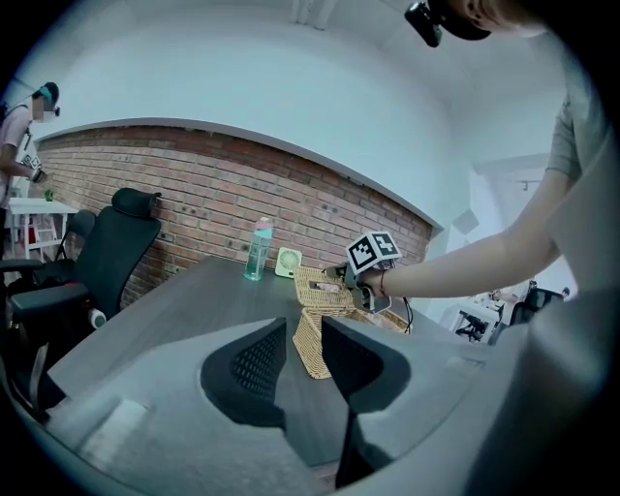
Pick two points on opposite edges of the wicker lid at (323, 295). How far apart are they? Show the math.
Physical size ≈ 9.7 cm
Edge pixels: (323, 308), (324, 273)
Apparent size = √((324 − 323)² + (308 − 273)²) = 35 px
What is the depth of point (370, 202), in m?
0.972
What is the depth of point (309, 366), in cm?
23.5
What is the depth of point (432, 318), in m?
1.106
